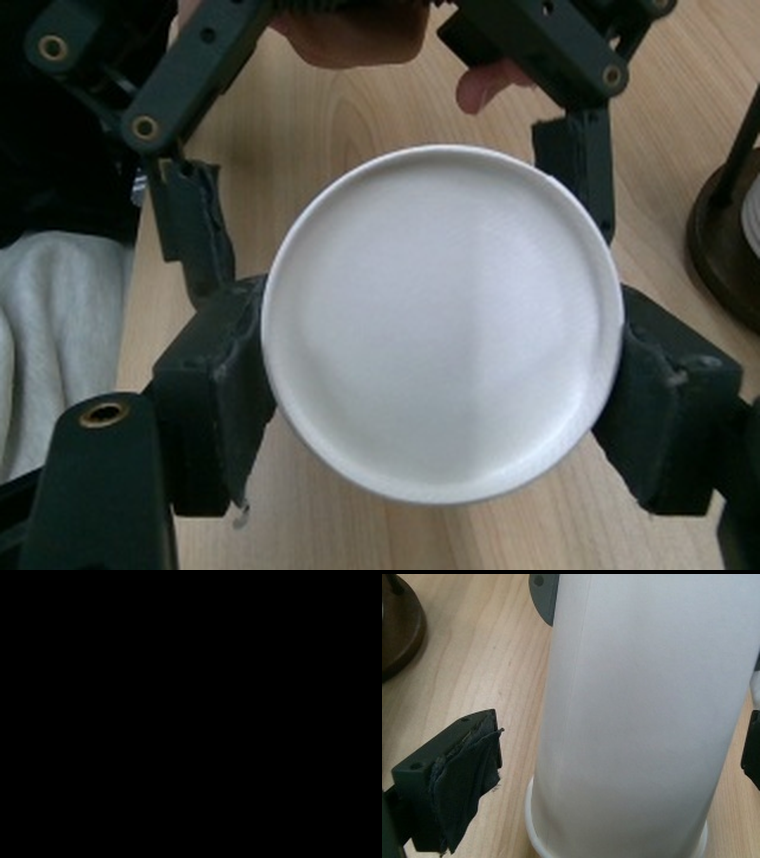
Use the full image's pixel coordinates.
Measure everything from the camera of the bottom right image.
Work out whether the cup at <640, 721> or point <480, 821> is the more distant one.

point <480, 821>

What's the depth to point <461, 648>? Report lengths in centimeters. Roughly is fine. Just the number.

20

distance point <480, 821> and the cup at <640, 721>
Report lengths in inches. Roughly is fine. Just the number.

5

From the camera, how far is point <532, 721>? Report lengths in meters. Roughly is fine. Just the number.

0.18

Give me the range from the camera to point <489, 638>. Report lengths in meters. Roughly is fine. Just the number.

0.20

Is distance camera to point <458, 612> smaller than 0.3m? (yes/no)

Yes

